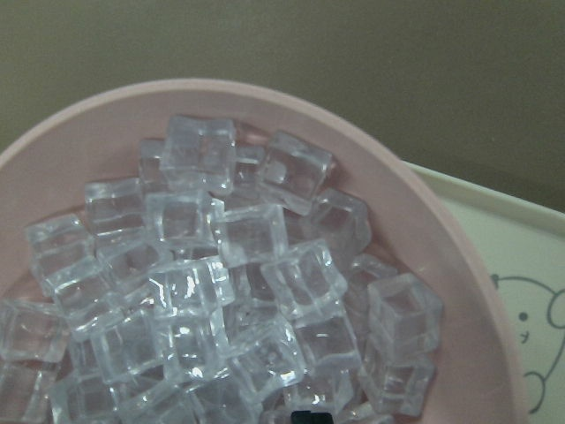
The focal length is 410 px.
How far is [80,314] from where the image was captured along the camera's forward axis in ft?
0.54

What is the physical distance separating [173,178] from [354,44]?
0.13m

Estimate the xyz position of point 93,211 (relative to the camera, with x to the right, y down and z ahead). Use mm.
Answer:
(-77, -1, 166)

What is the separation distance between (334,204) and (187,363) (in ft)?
0.27

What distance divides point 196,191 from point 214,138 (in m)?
0.02

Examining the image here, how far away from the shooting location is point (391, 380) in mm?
153

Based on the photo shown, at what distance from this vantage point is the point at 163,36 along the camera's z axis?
0.25 meters

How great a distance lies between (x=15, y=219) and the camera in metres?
0.16

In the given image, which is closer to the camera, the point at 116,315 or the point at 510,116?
the point at 116,315

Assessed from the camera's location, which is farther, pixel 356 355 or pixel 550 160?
pixel 550 160

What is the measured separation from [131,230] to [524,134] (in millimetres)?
187

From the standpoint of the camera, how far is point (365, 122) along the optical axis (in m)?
0.22

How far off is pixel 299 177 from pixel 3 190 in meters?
0.10

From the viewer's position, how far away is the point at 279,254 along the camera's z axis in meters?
0.16

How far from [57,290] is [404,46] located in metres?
0.20

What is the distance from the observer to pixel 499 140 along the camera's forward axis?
0.660ft

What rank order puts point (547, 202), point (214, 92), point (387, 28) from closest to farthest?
1. point (214, 92)
2. point (547, 202)
3. point (387, 28)

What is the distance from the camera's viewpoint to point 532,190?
0.20 metres

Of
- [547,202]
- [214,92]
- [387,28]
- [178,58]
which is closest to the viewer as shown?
[214,92]

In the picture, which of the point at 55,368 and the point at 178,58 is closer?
the point at 55,368

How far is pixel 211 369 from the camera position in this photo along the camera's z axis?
15.7cm

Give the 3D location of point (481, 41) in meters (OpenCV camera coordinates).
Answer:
(0.099, -0.087, 0.205)

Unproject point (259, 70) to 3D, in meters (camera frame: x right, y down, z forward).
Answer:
(-0.013, -0.082, 0.233)
